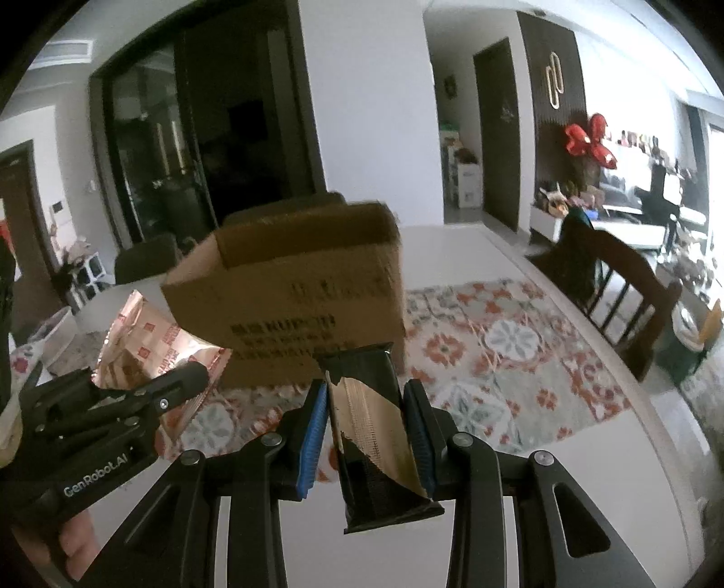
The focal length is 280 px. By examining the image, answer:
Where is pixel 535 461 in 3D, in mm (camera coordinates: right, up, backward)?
(49, -44, -62)

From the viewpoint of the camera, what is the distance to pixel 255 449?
7.0 centimetres

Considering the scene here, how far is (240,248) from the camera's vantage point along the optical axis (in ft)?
1.120

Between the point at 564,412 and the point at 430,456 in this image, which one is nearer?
the point at 430,456

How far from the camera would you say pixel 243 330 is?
0.245 m

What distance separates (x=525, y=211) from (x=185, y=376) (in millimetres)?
2834

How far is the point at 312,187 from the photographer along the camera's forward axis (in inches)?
55.07

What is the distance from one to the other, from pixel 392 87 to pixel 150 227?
1749mm

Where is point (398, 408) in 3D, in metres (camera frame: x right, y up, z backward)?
(0.013, -0.040, -0.110)

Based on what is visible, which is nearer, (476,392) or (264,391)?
(476,392)

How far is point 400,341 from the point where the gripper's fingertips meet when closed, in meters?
0.133

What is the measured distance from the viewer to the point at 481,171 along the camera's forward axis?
9.674 feet

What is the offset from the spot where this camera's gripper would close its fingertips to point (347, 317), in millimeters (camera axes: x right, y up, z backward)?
(-17, 31, -110)

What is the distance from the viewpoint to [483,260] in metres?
0.491

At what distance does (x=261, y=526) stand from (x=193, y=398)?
11.7 centimetres

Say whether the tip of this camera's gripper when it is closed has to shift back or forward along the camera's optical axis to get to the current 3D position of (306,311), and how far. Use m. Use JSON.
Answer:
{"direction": "forward", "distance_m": 0.105}

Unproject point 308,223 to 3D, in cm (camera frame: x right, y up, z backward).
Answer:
(-7.1, 10.9, -32.9)

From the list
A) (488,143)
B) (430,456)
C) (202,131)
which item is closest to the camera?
(430,456)

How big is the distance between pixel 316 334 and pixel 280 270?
71mm

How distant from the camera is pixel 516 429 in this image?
21.5cm

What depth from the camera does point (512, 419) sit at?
22.5 centimetres

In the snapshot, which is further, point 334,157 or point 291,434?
point 334,157

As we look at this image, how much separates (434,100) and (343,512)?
1523 millimetres

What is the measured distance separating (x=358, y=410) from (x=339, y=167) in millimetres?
1368

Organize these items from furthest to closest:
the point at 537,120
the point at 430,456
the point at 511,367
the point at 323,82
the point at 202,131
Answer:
1. the point at 537,120
2. the point at 202,131
3. the point at 323,82
4. the point at 511,367
5. the point at 430,456

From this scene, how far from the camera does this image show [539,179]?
75.59 inches

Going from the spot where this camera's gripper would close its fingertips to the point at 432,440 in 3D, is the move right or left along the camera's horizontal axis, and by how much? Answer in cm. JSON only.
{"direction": "right", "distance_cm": 1.9}
